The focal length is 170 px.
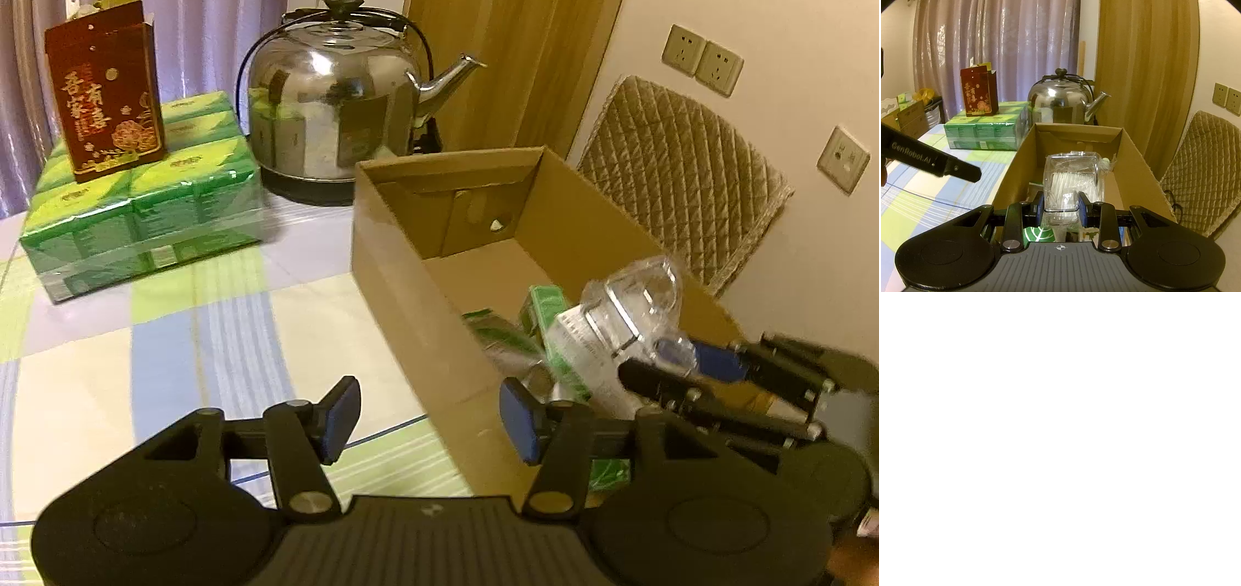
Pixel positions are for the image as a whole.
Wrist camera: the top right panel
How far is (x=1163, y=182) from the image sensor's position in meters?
0.726

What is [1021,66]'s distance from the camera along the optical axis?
130.4 centimetres

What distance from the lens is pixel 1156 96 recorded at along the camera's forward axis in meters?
0.612

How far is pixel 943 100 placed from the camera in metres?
1.348

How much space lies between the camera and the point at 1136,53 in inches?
20.60

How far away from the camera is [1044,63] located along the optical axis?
1.273 m

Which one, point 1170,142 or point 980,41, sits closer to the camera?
point 1170,142

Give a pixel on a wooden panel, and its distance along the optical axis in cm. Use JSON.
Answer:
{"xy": [1147, 67], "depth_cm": 54.9}

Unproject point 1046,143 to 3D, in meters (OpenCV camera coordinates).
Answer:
(-0.032, -0.025, 0.406)

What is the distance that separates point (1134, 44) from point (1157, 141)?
1.542 ft

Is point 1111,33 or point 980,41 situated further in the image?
point 980,41

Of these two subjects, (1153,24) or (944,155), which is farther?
(1153,24)

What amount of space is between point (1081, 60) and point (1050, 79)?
46.0 cm

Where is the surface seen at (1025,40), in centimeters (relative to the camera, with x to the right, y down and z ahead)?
(-29.5, -97.0, 117.2)

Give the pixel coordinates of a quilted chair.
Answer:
[1207, 162]

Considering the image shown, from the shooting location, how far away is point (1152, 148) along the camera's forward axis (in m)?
0.749

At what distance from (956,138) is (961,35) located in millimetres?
1299

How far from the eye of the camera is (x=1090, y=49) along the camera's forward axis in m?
0.662

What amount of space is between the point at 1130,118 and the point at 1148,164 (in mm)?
297
